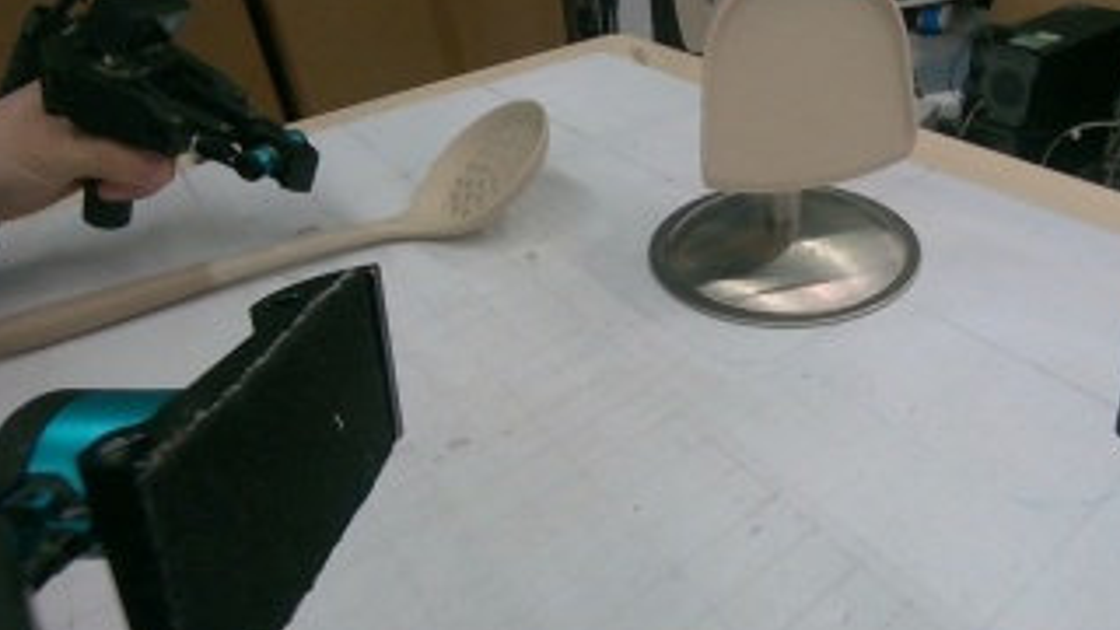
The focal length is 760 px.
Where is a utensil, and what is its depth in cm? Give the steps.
Position in the image: (806, 71)
Opposite edges: (715, 17), (901, 17)
Size in pixels = 901 - 715 = 186 px
True size ≈ 7.7 cm
Distance = focal length · true size / size in pixels = 760 · 7.7 / 186 = 31.5 cm
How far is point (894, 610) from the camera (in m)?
0.238
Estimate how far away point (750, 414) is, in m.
0.317
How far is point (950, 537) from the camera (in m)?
0.260
